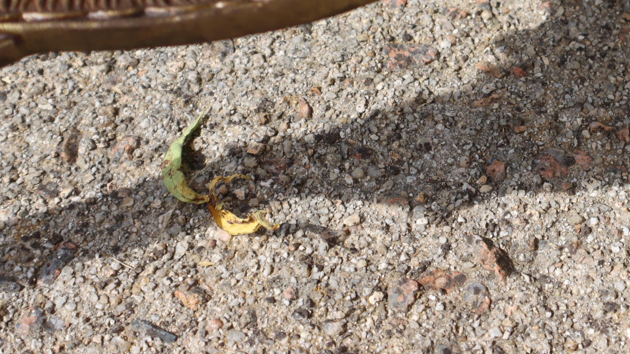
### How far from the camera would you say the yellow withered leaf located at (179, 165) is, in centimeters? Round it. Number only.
50

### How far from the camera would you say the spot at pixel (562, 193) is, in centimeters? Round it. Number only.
50

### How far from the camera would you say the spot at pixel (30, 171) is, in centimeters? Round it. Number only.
50

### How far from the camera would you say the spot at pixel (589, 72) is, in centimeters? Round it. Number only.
53

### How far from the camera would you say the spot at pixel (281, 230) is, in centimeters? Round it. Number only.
49

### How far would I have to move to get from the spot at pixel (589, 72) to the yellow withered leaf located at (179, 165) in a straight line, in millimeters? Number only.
129

